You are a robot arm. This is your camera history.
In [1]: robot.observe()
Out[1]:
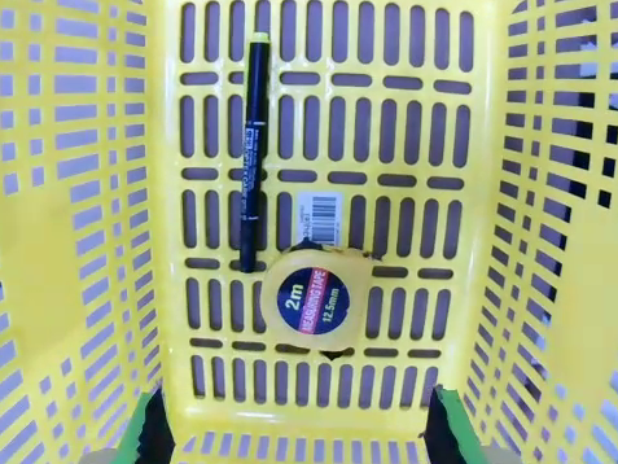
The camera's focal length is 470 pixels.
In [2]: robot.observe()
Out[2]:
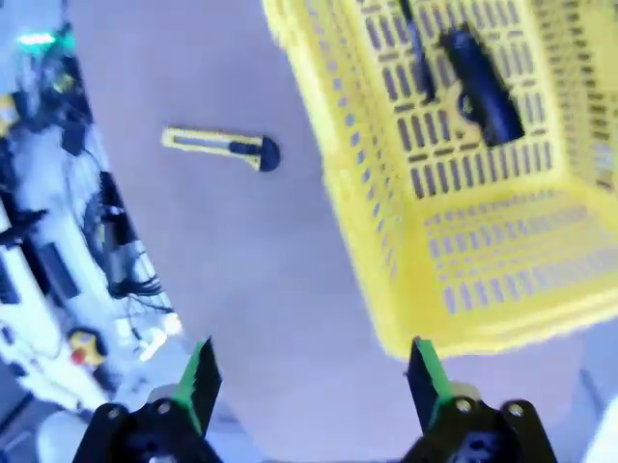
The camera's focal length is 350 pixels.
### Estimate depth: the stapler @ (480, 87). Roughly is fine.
244 millimetres

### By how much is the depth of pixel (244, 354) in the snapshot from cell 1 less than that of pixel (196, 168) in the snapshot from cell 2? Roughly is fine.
110 millimetres

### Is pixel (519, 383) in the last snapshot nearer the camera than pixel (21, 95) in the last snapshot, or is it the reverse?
pixel (519, 383) in the last snapshot

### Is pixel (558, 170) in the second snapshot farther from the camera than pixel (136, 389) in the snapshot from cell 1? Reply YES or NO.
YES

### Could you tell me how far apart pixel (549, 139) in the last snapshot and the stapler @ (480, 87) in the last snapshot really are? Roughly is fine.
128 millimetres

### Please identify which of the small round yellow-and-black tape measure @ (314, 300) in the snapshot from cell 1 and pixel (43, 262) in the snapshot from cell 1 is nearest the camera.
pixel (43, 262) in the snapshot from cell 1

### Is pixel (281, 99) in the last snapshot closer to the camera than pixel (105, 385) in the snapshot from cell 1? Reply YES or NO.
NO

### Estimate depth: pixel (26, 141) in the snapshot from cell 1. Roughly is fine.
148 millimetres

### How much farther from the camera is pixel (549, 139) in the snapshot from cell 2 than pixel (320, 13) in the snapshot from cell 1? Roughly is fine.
62 millimetres

